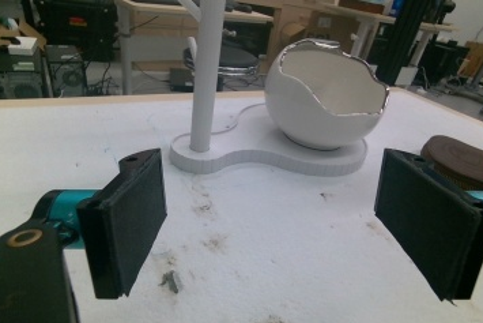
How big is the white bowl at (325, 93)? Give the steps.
Physical span ~ 12.2 cm
Edge pixels: (274, 63), (370, 130)
Span in the image = sqrt((370 - 274)**2 + (130 - 63)**2) = 117 px
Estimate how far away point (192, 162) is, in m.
0.28
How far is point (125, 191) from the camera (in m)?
0.07
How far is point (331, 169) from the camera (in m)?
0.32
